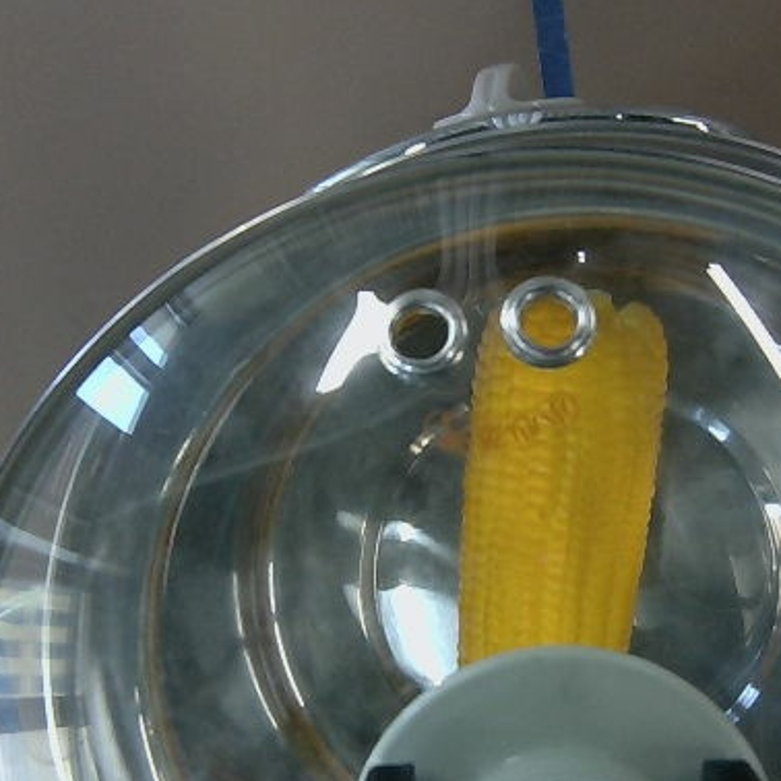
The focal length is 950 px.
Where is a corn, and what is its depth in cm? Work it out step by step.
Pixel: (567, 439)
Endpoints: (465, 471), (653, 488)
Size in pixels = sqrt((653 - 465)^2 + (488 - 471)^2) = 189 px
True size: about 4.9 cm
Depth = focal length * true size / size in pixels = 950 * 4.9 / 189 = 24.6 cm
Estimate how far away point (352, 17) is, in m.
0.319
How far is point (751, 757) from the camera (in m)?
0.160
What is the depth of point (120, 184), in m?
0.333
